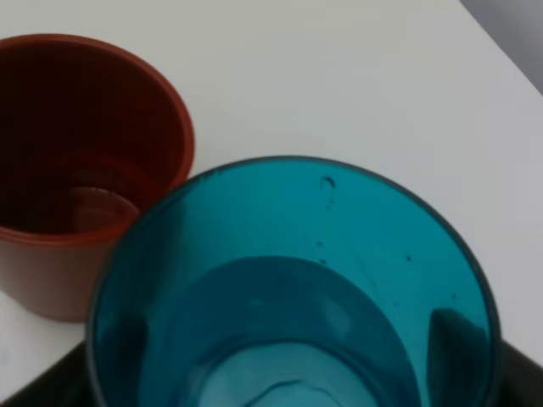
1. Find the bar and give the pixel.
not visible
